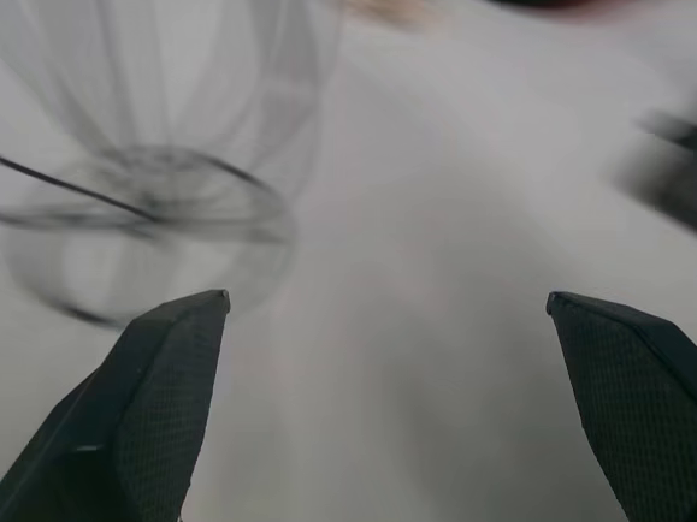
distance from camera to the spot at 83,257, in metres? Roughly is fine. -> about 0.25 metres
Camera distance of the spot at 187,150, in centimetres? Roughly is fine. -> about 31 centimetres
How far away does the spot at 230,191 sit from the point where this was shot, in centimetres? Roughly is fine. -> about 29 centimetres
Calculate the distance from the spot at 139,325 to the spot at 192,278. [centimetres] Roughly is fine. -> about 18 centimetres
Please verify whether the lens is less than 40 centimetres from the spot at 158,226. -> yep
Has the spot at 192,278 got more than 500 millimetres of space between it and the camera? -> nope
